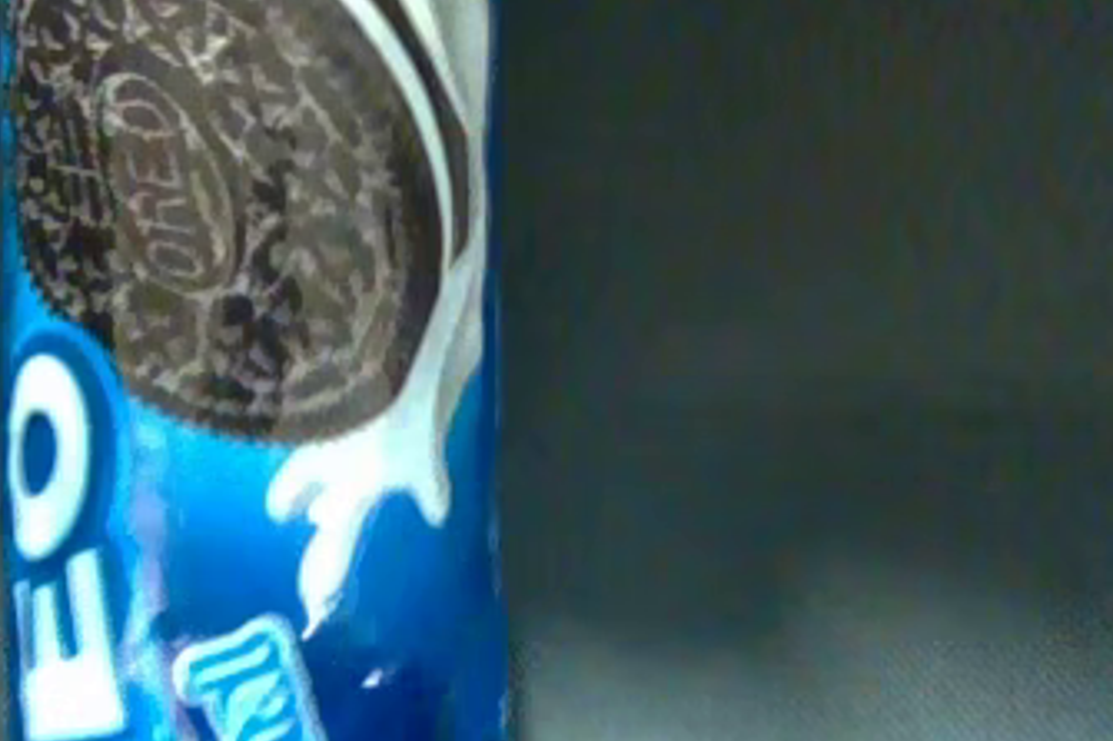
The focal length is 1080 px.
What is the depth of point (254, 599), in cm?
8.5
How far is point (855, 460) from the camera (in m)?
0.121
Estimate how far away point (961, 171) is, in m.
0.118
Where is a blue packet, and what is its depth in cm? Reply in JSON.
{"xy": [244, 58], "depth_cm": 8.0}
